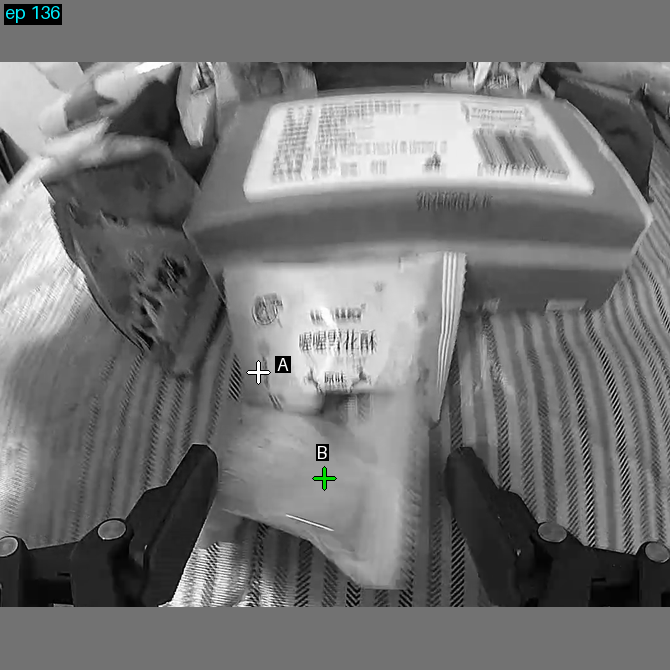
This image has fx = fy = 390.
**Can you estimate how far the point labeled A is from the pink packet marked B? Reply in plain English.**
About 43mm apart.

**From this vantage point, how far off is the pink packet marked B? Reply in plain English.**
Depth: 103mm.

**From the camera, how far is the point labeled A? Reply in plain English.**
The depth is 128mm.

